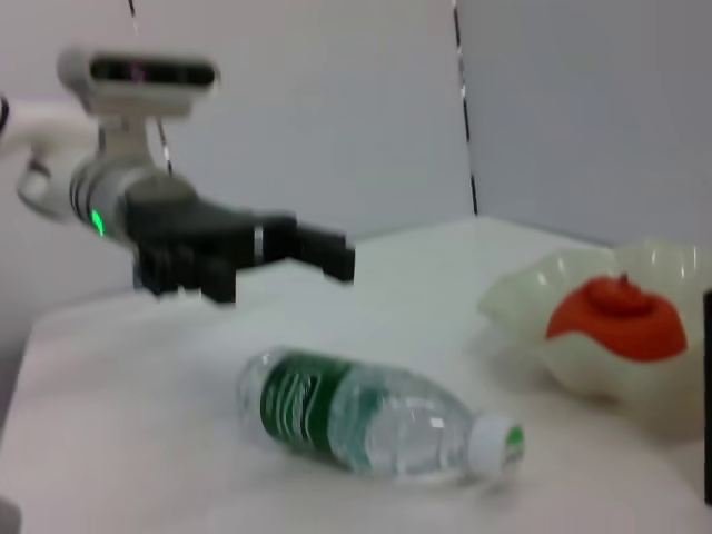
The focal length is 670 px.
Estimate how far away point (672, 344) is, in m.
0.421
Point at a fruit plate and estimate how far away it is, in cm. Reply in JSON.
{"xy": [524, 300], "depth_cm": 50.8}
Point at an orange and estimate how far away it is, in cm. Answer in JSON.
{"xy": [615, 316], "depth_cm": 43.0}
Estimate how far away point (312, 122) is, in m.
0.870
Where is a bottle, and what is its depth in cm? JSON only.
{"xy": [374, 416], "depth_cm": 35.9}
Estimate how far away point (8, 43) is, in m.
0.736
